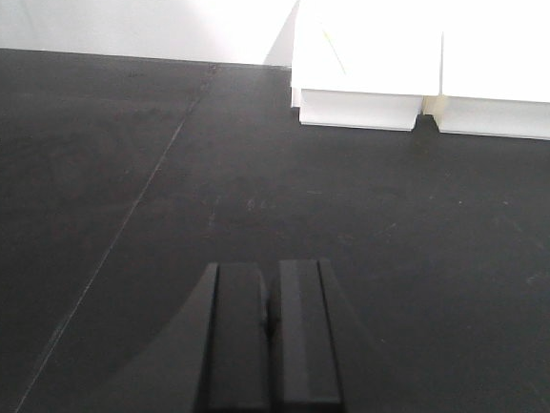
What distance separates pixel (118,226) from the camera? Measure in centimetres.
37.5

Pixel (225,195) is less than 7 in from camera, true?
no

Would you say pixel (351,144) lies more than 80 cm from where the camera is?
no

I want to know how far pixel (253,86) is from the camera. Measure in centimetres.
63.1

